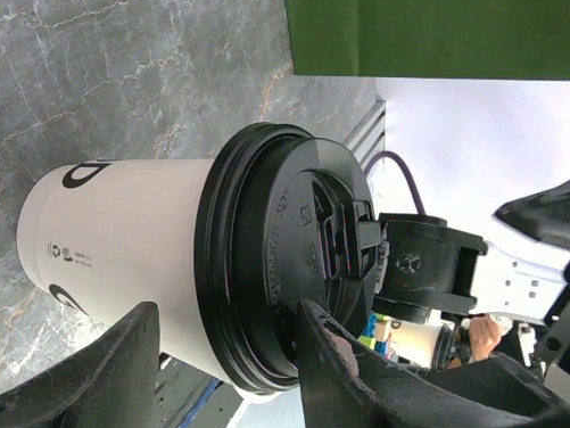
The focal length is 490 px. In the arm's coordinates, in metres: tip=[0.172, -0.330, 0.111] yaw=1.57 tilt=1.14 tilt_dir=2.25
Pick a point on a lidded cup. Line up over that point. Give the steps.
Lidded cup: pixel (117, 245)
Spot straight below the gripper: (109, 287)
Error right in the picture ~ -0.004 m
Error up in the picture ~ 0.017 m
Picture right, in the arm's axes = (cos(yaw), sin(yaw)) = (cos(1.57), sin(1.57)) = (0.001, 1.000)
Picture up, in the arm's axes = (-sin(yaw), cos(yaw)) = (-1.000, 0.001)
Move = error right * picture right + error up * picture up = -0.004 * (0.001, 1.000) + 0.017 * (-1.000, 0.001) = (-0.017, -0.004) m
New position = tip + move = (0.172, -0.330) + (-0.017, -0.004) = (0.155, -0.334) m
Distance to move = sqrt((-0.017)**2 + (-0.004)**2) = 0.017 m
Lined up before moving (within 0.02 m)? 0.017 < 0.02, so yes
